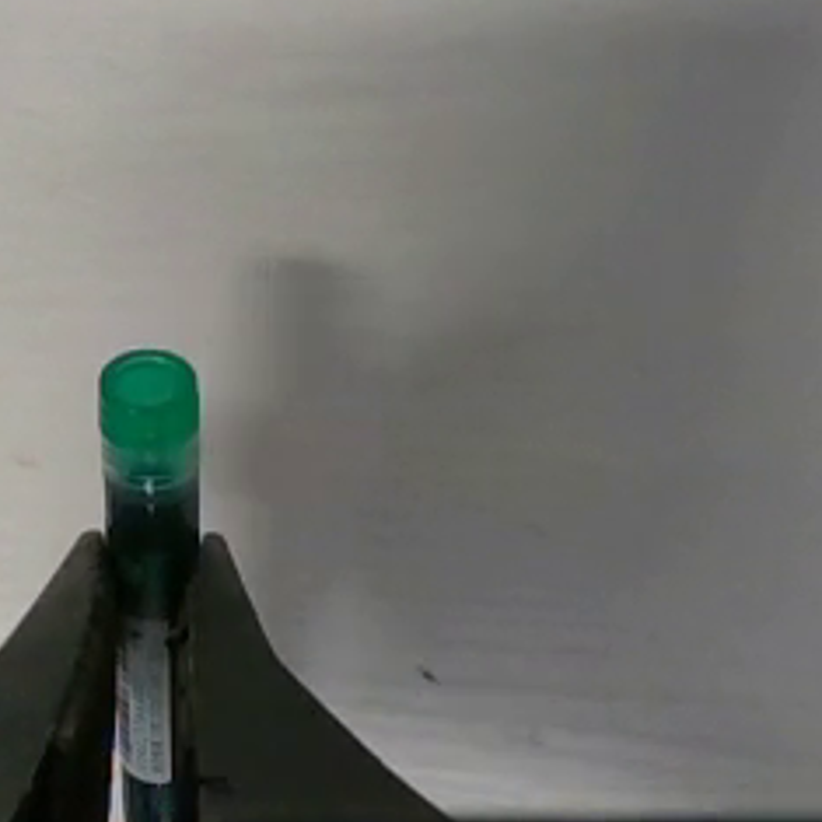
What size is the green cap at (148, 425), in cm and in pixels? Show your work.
Actual size ≈ 1.2 cm
Edges: (148, 351), (148, 484)
Apparent size = 484 − 351 = 133 px
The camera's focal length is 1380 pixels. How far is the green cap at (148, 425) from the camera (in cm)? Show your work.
Distance from the camera = focal length × actual size ÷ apparent size = 1380 × 1.2 ÷ 133 = 12.5 cm
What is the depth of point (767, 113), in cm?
12.8
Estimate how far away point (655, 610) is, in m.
0.168
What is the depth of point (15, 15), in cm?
14.3
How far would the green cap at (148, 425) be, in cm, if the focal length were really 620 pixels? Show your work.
Distance from the camera = focal length × actual size ÷ apparent size = 620 × 1.2 ÷ 133 = 5.6 cm
